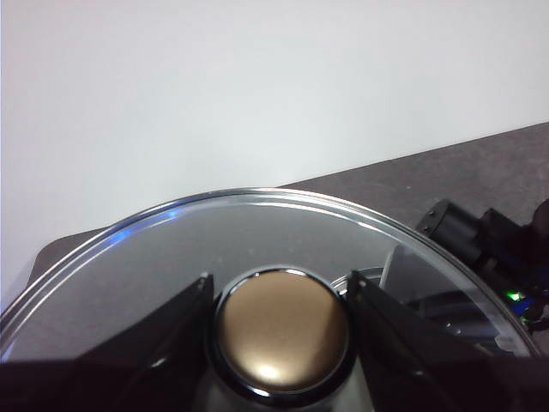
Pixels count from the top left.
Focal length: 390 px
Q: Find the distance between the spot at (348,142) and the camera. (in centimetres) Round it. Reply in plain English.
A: In camera coordinates, the spot at (348,142) has a depth of 95 centimetres.
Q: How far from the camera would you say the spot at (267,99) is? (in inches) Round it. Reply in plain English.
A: The estimated depth of the spot at (267,99) from the camera is 33 inches.
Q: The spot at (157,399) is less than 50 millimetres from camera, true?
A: nope
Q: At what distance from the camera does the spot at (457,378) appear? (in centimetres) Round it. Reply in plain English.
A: The spot at (457,378) sits 6 centimetres from the camera.
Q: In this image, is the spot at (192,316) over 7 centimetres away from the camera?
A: yep
